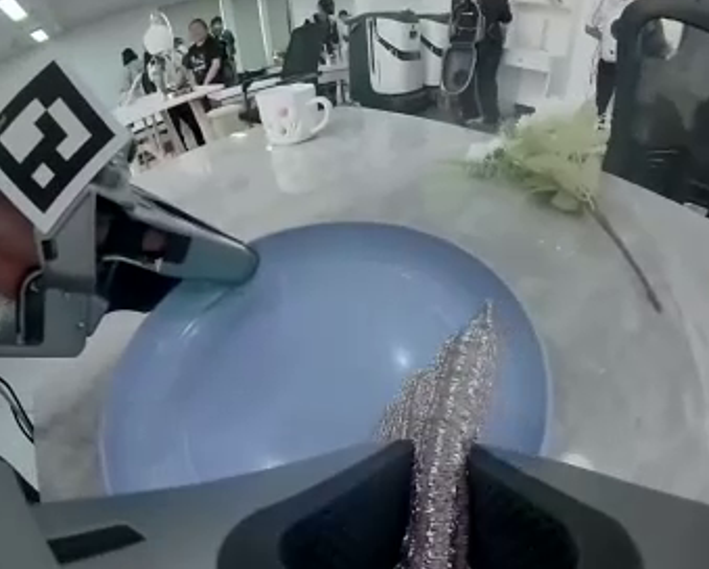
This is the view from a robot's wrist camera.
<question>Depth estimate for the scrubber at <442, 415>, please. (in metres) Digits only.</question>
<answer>0.096</answer>
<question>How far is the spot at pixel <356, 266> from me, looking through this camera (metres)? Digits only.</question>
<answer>0.256</answer>
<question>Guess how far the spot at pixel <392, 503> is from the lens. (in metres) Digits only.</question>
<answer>0.085</answer>
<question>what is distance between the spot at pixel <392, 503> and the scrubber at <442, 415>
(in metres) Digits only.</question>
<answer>0.032</answer>
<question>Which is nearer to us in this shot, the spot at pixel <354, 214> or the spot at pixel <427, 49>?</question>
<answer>spot at pixel <354, 214></answer>
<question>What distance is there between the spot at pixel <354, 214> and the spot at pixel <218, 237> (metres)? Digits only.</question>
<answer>0.156</answer>
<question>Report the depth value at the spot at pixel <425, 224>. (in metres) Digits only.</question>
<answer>0.309</answer>
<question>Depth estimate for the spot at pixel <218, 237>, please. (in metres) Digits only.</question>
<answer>0.227</answer>
